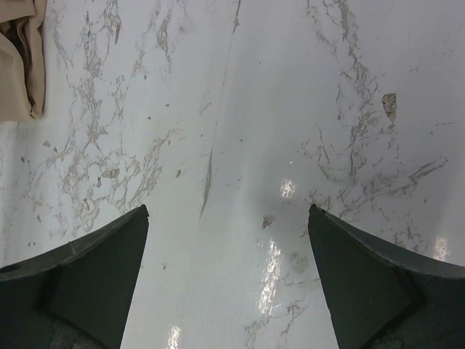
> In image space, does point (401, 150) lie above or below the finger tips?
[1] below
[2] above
[2] above
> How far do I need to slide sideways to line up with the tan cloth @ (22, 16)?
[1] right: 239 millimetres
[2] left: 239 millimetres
[2] left: 239 millimetres
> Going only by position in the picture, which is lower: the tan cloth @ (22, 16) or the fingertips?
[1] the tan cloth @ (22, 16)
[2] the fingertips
[2] the fingertips
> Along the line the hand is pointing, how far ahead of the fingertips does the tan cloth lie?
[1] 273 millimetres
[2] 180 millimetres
[1] 273 millimetres
